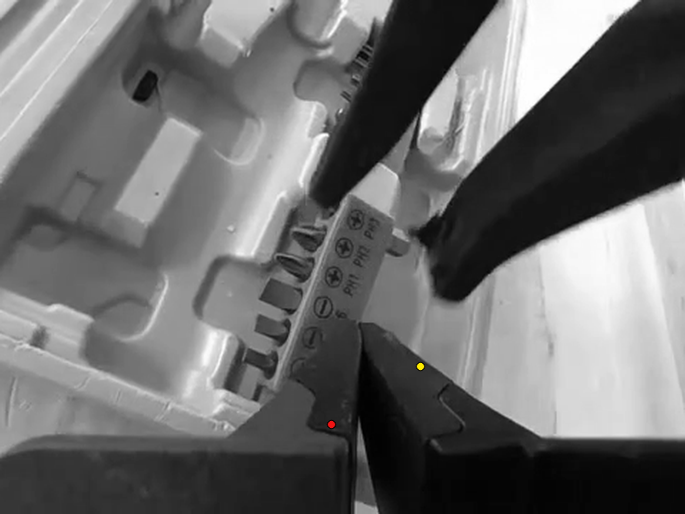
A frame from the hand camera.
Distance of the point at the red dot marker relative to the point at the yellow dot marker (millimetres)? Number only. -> 25
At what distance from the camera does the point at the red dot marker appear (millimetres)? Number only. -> 61
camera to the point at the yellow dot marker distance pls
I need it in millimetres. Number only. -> 81
